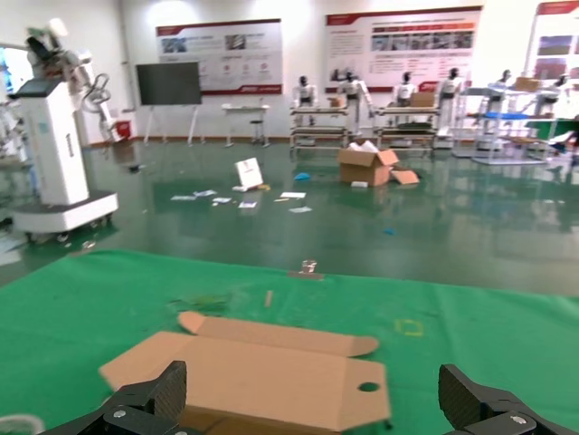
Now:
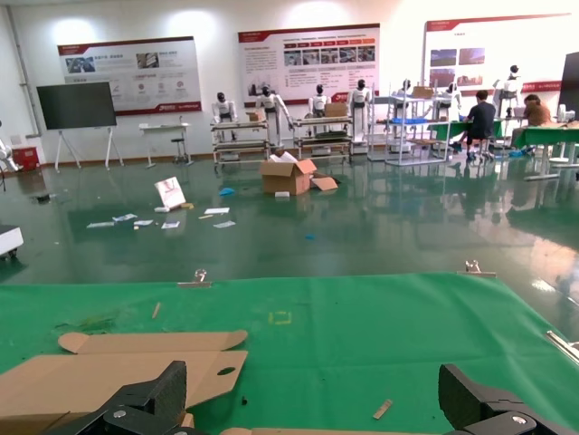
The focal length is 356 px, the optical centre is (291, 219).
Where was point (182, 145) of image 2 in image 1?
[260, 127]
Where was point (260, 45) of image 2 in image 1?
[347, 29]
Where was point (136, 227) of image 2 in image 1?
[215, 203]
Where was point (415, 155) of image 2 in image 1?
[507, 154]
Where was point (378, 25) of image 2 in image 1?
[480, 8]
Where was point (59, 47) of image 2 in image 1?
[157, 28]
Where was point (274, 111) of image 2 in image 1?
[355, 97]
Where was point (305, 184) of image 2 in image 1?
[384, 176]
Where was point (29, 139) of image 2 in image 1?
[125, 113]
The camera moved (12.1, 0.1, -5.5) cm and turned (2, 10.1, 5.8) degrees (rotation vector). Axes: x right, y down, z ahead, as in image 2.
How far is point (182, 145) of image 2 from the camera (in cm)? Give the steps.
Match in image 1: (260, 127)
Lens distortion: small
Without the rotation = (260, 127) rotated by (-2, -10.1, -5.8) degrees = (187, 144)
Shift in x = 187 - 182 = 5 px, too small to triangulate
Depth by eye ~ 731.8 cm
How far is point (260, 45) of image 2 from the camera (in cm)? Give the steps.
Match in image 1: (347, 29)
Lens distortion: small
Without the rotation = (347, 29) rotated by (-2, -10.1, -5.8) degrees = (265, 45)
Shift in x = 265 - 260 = 5 px, too small to triangulate
Depth by eye ~ 680.9 cm
